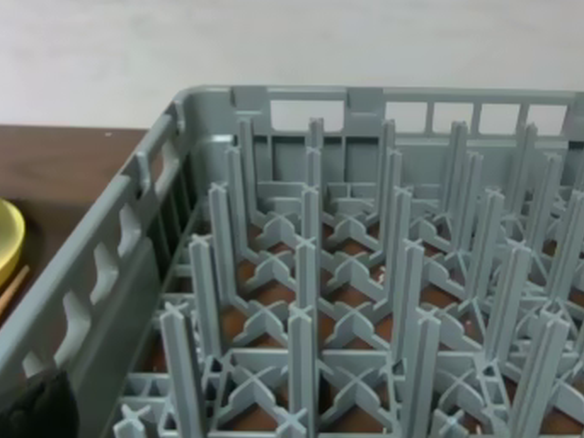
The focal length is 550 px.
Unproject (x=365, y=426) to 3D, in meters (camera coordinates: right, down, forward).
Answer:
(0.038, 0.107, 0.282)

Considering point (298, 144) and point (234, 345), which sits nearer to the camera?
point (234, 345)

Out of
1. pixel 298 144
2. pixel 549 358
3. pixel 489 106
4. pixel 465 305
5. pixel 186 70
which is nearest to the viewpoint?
pixel 549 358

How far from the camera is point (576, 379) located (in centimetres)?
29.7

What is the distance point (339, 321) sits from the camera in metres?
0.329

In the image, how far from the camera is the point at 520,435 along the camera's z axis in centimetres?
25.4

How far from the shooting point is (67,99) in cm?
63.6

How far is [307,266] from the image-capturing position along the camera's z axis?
302 millimetres

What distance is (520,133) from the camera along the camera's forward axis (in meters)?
0.428

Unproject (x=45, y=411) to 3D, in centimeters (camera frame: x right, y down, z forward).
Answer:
(-4.1, 3.2, 9.5)

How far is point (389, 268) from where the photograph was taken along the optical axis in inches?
14.18

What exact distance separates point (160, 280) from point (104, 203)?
8.8 centimetres

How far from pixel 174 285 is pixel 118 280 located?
0.244ft

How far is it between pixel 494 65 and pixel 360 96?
19.7cm

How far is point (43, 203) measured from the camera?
49.9 centimetres

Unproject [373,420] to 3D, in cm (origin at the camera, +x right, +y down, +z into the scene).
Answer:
(4.3, 10.4, 28.5)

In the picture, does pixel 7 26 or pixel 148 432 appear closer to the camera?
pixel 148 432

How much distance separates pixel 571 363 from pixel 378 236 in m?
0.173

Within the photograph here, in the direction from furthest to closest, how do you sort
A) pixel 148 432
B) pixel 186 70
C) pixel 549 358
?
1. pixel 186 70
2. pixel 549 358
3. pixel 148 432

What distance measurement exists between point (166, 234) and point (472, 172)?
0.228 meters

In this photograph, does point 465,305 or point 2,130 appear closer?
point 465,305

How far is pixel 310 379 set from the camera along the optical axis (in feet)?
0.803

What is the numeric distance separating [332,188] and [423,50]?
0.656 ft
